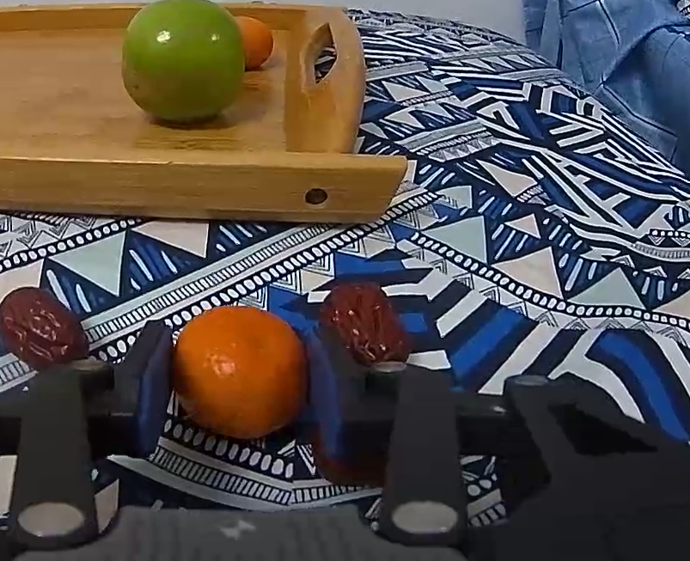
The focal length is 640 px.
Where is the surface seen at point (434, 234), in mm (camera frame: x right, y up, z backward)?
(35, 17, -250)

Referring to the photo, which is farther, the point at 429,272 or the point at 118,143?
the point at 118,143

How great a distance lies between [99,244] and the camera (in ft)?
0.72

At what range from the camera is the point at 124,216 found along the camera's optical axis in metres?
0.23

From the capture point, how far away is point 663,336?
189 millimetres

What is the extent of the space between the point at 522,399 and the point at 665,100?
0.50 m

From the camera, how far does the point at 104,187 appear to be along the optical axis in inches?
8.70

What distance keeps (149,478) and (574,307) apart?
0.15 m

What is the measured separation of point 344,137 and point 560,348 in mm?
112

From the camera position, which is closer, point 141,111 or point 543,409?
point 543,409

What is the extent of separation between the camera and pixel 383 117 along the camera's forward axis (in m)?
0.34

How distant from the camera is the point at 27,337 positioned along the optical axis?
16.4 cm

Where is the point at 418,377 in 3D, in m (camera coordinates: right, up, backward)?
(0.012, -0.015, -0.100)

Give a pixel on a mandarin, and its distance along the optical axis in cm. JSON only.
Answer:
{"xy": [241, 373], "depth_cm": 13.1}

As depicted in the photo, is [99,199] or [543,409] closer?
[543,409]

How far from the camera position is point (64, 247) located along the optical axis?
0.21 m

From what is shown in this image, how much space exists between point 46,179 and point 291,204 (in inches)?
3.62

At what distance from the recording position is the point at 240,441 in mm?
164
